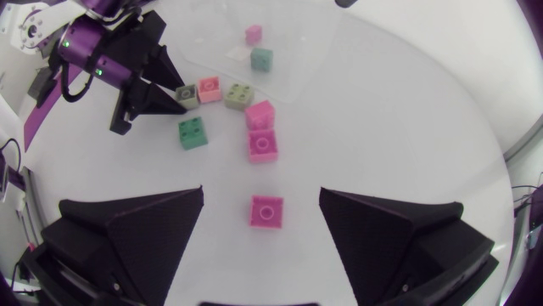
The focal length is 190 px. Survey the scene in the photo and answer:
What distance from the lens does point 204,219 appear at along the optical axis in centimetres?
19.1

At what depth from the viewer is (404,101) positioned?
0.28 meters

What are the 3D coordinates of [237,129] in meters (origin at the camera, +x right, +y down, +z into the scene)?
(-0.034, -0.017, 0.247)

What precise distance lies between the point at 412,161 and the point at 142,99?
1.203ft

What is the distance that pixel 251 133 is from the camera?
219mm

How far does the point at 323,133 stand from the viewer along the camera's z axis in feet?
0.81

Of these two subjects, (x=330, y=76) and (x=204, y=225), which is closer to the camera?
(x=204, y=225)

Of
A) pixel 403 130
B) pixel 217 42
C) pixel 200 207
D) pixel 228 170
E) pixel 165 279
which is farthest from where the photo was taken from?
pixel 217 42

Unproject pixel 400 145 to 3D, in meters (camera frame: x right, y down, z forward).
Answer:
(0.204, 0.004, 0.237)

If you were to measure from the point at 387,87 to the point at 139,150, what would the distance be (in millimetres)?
428

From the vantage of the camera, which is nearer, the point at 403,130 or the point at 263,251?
the point at 263,251

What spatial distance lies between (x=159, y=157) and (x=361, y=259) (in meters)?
0.24

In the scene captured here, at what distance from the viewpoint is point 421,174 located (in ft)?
0.70

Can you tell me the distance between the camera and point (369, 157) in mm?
228

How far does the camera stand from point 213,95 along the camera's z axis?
10.17 inches

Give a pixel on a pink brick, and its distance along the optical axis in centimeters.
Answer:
(266, 211), 17.8 centimeters

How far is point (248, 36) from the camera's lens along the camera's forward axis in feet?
1.07

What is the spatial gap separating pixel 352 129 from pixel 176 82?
0.26m
